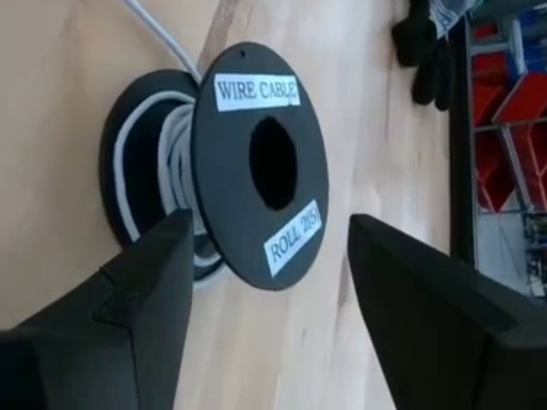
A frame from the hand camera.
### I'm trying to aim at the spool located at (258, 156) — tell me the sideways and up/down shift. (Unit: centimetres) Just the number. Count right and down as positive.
-0.3, -1.0

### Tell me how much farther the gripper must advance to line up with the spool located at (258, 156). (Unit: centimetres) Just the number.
2.1

